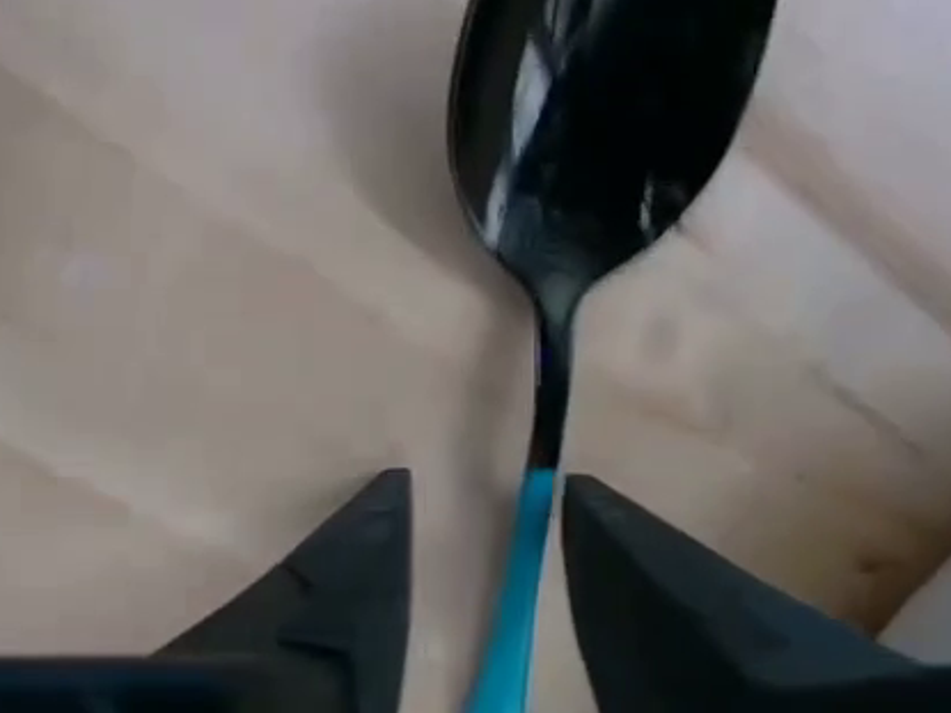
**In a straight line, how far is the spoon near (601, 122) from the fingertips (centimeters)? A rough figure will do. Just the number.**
6

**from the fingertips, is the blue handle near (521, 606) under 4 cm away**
yes

